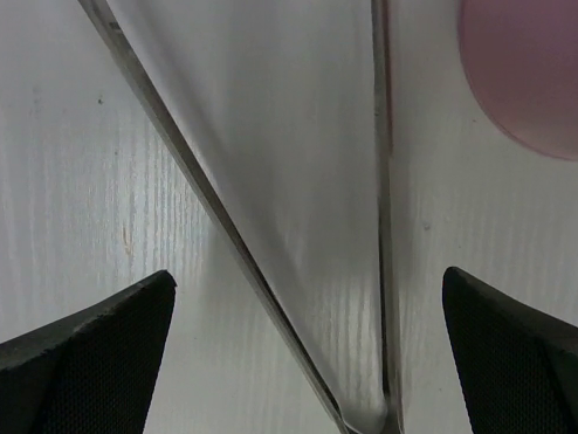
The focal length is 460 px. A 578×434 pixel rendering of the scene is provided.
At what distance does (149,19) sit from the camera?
16.8cm

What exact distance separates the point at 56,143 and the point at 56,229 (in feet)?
0.111

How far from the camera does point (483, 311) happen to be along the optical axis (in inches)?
4.34

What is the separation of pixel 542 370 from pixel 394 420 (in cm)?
13.1

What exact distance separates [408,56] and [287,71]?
0.150ft

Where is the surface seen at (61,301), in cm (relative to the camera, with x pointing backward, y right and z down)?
(-18.9, -9.2, 3.4)

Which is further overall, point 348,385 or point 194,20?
point 348,385

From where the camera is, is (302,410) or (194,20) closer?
(194,20)

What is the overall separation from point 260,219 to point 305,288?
0.034 m

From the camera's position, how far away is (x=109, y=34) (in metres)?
0.169

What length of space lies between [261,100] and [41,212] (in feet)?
0.316

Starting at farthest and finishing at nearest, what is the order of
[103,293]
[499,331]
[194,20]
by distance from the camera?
[103,293] → [194,20] → [499,331]

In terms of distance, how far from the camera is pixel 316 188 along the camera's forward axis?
0.588ft

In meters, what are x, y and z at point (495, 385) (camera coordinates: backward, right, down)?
(-0.104, 0.048, 0.039)

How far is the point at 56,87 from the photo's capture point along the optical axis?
0.172 metres

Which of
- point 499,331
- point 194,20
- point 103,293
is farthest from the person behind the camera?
point 103,293

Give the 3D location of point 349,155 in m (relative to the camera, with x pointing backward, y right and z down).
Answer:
(-0.176, 0.023, -0.024)

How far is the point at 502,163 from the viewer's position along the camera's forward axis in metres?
0.176

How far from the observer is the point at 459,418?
199mm

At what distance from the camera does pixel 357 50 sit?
0.554 ft

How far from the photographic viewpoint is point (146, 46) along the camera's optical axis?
169 mm

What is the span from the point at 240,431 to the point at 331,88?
15.0cm

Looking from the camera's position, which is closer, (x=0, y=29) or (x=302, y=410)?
(x=0, y=29)
